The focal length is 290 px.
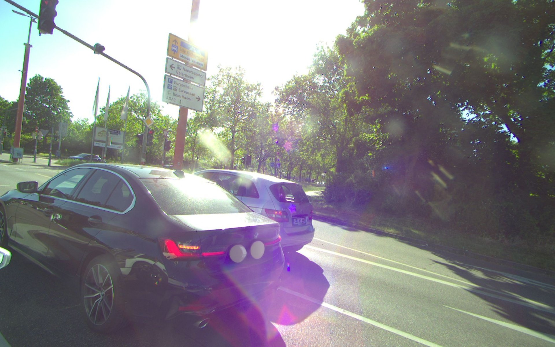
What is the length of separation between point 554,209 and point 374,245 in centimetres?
755

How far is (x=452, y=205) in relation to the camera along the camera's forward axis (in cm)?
1237

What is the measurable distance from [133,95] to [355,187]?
3492 centimetres

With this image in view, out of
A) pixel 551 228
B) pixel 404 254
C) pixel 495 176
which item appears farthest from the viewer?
pixel 495 176

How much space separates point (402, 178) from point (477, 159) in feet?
13.9

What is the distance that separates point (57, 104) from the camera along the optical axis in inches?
2115

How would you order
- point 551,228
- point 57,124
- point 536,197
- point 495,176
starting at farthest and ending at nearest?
1. point 57,124
2. point 495,176
3. point 536,197
4. point 551,228

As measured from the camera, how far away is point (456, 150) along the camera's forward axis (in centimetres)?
1549

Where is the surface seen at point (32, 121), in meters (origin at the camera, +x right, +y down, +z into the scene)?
(-46.05, -10.80, 53.26)

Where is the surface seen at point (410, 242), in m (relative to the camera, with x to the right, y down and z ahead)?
(4.78, 2.11, 10.31)

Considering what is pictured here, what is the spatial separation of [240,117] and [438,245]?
1222 inches

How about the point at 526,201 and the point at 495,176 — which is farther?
the point at 495,176

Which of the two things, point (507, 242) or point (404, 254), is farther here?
point (507, 242)

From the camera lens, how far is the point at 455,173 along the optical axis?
1432 centimetres

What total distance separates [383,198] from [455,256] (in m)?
6.73

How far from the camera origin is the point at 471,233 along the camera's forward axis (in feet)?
37.2

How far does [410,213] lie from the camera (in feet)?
44.7

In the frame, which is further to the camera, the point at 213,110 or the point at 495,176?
the point at 213,110

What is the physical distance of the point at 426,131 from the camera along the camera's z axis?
38.9ft

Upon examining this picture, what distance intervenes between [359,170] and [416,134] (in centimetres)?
837

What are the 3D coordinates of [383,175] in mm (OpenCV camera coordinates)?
(6255, -350, 17071)

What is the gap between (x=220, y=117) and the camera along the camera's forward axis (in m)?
40.8

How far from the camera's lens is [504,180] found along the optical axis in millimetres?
12626
